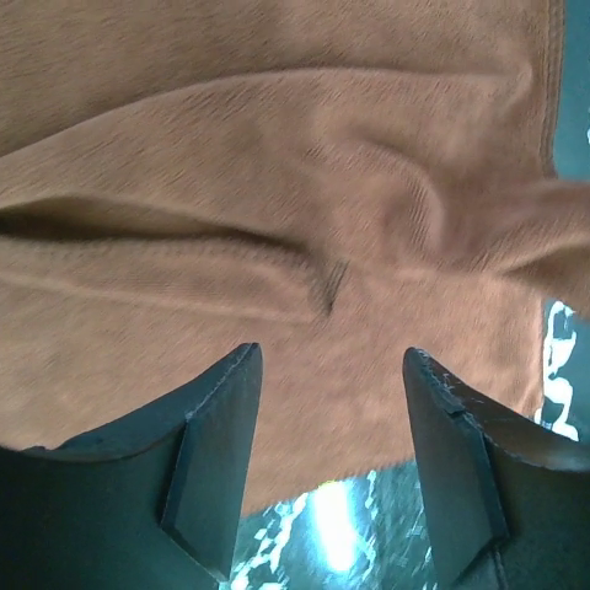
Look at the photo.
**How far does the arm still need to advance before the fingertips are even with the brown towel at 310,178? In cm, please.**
The brown towel at 310,178 is 7.7 cm ahead.

